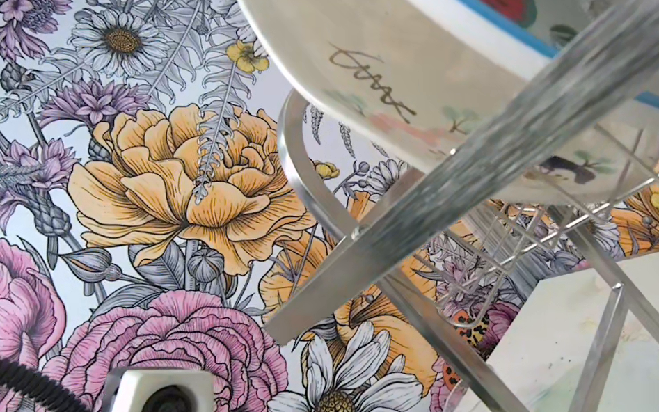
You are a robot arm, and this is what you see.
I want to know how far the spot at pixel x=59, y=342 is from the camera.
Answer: roughly 721 millimetres
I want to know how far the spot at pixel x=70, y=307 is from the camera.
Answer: roughly 735 millimetres
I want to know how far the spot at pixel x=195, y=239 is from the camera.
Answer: roughly 795 millimetres
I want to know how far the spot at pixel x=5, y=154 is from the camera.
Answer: roughly 772 millimetres
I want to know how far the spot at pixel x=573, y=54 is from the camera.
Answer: roughly 68 millimetres
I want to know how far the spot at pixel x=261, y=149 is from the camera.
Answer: roughly 858 millimetres
